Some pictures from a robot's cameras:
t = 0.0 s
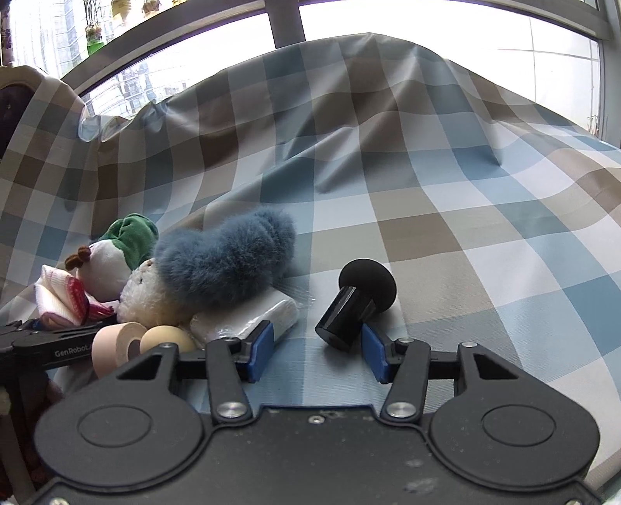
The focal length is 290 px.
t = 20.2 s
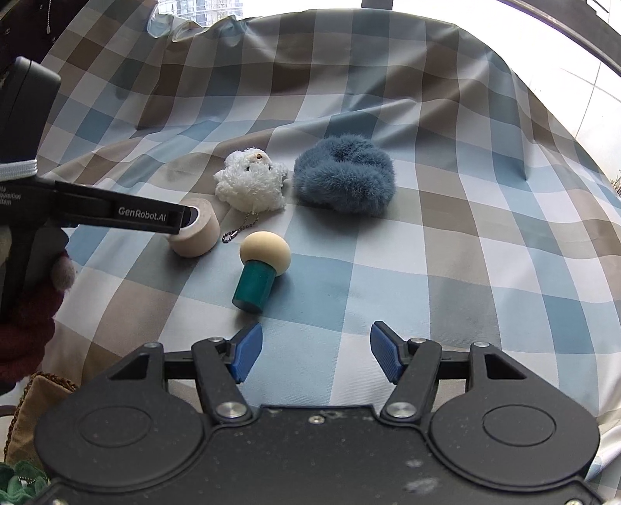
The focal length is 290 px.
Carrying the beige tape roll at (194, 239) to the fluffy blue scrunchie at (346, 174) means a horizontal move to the right in the frame.
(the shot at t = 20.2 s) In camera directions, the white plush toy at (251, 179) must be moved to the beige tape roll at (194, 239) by 0.037 meters left, 0.053 meters down and 0.031 meters back.
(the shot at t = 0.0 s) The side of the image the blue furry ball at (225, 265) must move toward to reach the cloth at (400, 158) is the right.
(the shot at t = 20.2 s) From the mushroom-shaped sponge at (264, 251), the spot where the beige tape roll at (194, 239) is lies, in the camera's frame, 0.058 meters left, 0.010 meters up and 0.015 meters forward.
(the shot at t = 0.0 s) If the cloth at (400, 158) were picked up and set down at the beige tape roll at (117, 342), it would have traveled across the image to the left.
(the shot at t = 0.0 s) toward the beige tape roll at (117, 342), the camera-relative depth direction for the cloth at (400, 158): closer
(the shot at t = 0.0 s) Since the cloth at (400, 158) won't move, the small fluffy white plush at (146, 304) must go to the right in the image to meet it.
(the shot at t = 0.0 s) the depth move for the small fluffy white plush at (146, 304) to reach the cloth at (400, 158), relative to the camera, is farther
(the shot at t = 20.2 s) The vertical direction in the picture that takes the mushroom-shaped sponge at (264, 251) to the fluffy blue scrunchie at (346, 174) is up.
